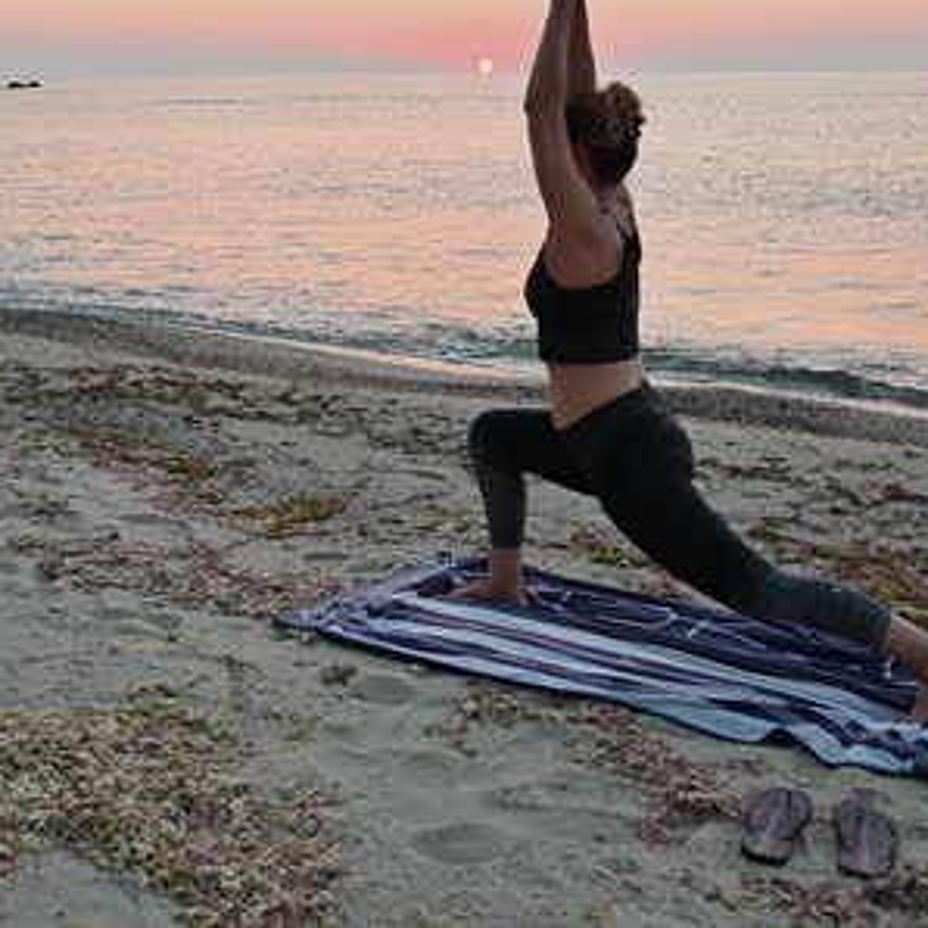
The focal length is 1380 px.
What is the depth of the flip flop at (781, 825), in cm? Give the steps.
Edges: (776, 786), (776, 865)
Physical span ≈ 21.2 cm
Span in the image = 865 − 786 = 79 px
Depth = focal length × physical span ÷ span in the image = 1380 × 21.2 ÷ 79 = 370.3 cm
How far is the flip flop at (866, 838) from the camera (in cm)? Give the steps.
Edges: (864, 800), (864, 879)
Physical span ≈ 20.9 cm
Span in the image = 879 − 800 = 79 px
Depth = focal length × physical span ÷ span in the image = 1380 × 20.9 ÷ 79 = 365.1 cm
